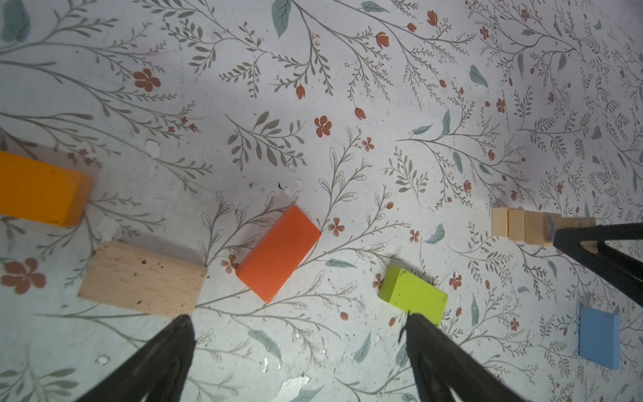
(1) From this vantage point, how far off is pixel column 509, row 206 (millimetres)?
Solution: Its depth is about 264 mm.
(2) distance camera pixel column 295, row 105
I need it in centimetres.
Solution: Roughly 18.3 cm.
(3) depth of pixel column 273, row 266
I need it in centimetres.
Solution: Around 15.6 cm.
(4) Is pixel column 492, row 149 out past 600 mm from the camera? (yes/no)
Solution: No
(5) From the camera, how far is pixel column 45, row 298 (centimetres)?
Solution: Somewhere near 12.8 cm.
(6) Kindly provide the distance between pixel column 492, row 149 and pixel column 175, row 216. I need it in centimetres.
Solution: My estimate is 32.7 cm.
